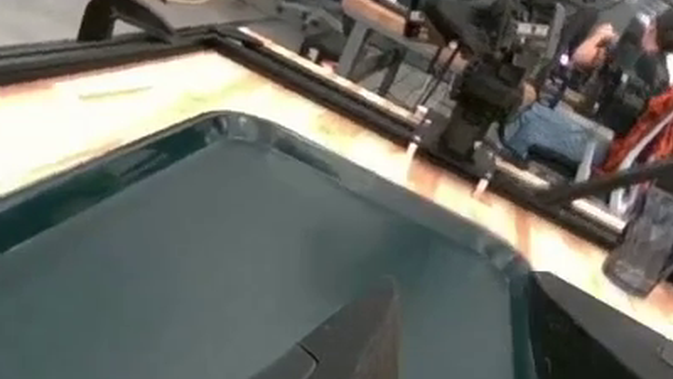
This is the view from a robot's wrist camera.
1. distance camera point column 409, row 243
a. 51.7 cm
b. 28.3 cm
a. 51.7 cm
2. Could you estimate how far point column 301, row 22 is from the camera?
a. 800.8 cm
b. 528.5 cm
b. 528.5 cm
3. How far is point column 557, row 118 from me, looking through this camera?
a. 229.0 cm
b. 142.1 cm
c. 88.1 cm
a. 229.0 cm
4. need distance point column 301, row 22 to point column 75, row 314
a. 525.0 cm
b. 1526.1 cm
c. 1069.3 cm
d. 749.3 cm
a. 525.0 cm
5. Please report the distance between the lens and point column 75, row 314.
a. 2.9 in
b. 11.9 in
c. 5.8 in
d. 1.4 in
b. 11.9 in
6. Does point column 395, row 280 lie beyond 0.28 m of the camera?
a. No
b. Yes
b. Yes
